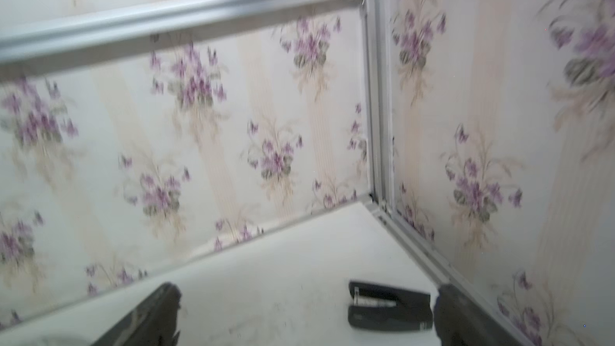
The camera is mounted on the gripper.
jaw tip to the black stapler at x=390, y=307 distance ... 0.296 m.
